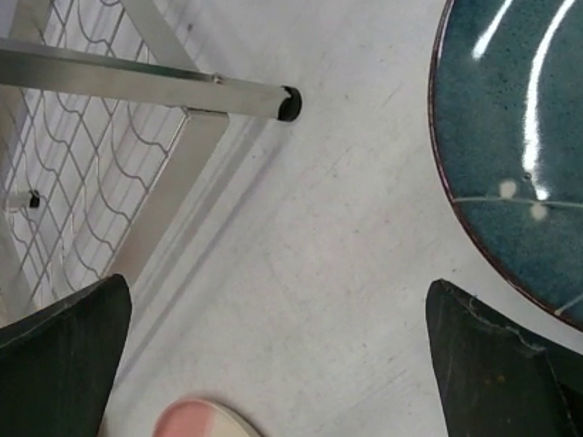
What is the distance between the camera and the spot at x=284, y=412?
It's 0.39 m away.

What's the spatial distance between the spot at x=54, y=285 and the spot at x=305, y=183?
Straight line: 0.44 m.

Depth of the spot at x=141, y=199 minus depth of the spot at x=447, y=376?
My estimate is 0.39 m.

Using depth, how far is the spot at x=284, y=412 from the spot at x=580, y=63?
The distance is about 0.29 m.

